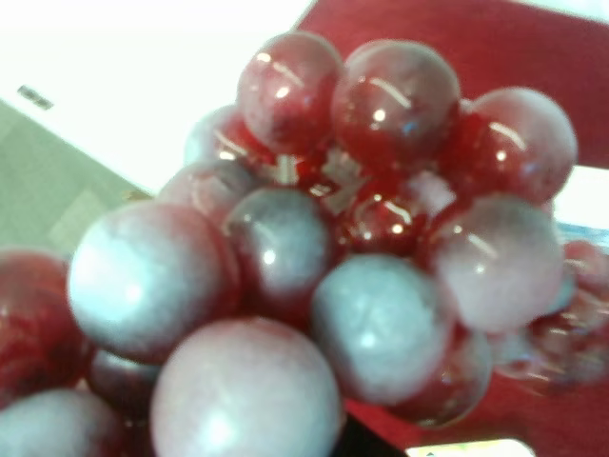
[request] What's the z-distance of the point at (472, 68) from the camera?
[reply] roughly 24.1 inches
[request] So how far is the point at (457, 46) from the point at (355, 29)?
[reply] roughly 6.3 inches
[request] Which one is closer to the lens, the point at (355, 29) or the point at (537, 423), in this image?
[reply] the point at (537, 423)
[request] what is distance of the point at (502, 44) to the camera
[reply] roughly 24.0 inches
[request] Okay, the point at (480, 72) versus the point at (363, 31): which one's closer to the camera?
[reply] the point at (480, 72)
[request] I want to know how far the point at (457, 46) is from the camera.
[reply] roughly 25.2 inches
